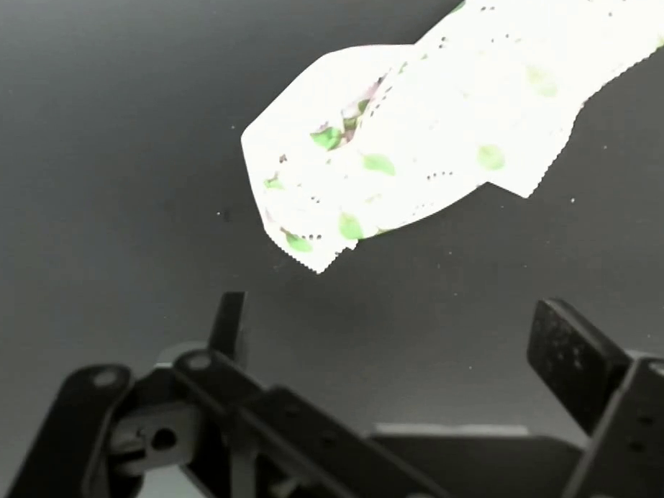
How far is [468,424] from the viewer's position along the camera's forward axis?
1.231ft

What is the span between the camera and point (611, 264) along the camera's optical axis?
31.7 cm

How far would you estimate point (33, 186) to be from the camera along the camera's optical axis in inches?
12.22

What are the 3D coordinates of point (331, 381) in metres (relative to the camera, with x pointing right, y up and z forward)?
(-0.001, -0.092, 0.364)

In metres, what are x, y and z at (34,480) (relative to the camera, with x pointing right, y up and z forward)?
(-0.046, -0.036, 0.078)

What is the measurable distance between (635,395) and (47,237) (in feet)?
1.076

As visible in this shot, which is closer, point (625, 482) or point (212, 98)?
point (625, 482)

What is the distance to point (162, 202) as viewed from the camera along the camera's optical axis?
0.312 metres

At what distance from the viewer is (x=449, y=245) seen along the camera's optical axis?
316 millimetres

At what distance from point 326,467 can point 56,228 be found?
11.91 inches

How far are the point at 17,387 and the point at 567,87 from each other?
0.410 m

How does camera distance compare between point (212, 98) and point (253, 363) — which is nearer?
point (212, 98)

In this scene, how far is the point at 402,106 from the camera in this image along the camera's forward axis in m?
0.248

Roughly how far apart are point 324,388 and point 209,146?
182 mm

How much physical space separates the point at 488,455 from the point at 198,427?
0.059 m

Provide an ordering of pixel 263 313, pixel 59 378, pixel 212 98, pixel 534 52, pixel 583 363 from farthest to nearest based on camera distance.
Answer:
pixel 59 378 → pixel 263 313 → pixel 212 98 → pixel 534 52 → pixel 583 363

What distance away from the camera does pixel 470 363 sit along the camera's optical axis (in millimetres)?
352

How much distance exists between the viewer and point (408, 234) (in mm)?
314

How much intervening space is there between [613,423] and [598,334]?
0.159 feet

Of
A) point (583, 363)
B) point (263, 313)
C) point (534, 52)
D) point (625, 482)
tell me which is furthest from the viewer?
point (263, 313)

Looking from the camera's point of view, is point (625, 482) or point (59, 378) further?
point (59, 378)

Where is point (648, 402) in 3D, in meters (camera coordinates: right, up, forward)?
(0.058, -0.028, 0.101)

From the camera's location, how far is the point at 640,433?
0.092 m
